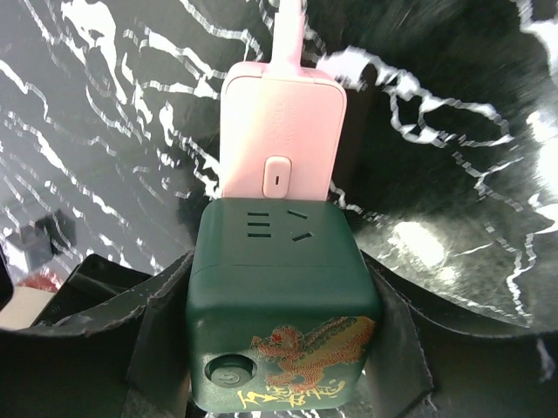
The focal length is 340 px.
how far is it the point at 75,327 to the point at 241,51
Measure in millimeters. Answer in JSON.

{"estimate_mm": 129}

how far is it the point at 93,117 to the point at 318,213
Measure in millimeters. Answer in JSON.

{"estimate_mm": 175}

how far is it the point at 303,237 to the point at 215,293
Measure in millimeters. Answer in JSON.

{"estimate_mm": 37}

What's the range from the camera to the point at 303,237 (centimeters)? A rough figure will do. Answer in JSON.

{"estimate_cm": 12}

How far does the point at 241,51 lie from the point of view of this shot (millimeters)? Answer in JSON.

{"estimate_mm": 152}

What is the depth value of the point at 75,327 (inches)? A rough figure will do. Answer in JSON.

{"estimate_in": 3}

